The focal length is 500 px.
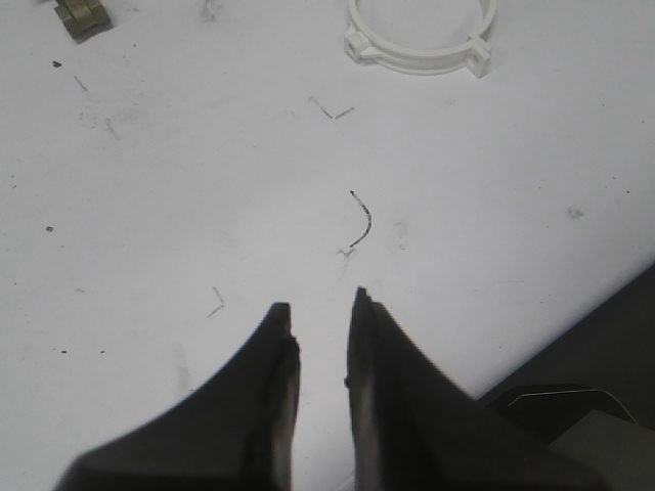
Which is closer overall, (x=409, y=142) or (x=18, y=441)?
(x=18, y=441)

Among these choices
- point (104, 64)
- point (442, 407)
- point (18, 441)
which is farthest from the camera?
point (104, 64)

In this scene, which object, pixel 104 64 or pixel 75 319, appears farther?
pixel 104 64

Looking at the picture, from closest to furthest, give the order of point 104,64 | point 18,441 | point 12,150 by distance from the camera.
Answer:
point 18,441 < point 12,150 < point 104,64

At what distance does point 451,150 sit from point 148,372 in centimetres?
24.7

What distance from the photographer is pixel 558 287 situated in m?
0.315

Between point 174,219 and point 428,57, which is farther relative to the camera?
point 428,57

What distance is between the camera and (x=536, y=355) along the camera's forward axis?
0.304 m

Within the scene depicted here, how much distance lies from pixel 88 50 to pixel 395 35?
0.247m

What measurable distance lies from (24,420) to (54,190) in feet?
0.496

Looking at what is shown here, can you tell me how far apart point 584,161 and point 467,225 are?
0.323 feet

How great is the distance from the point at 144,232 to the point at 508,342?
9.56 inches

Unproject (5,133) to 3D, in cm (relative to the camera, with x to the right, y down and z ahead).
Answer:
(-23.9, -6.6, 37.5)

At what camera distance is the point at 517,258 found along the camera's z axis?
1.062ft

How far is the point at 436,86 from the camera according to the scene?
1.256 ft

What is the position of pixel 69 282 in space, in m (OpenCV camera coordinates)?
(-0.167, 0.039, 0.325)

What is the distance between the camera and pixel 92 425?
290mm

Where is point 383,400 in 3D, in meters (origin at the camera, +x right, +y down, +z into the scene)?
(0.009, 0.031, 0.087)

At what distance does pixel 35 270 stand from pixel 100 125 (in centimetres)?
11.5

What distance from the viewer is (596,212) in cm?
33.5

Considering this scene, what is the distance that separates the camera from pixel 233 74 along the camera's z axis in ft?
1.289

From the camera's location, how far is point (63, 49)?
407 mm

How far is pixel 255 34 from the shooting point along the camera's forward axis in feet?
1.342
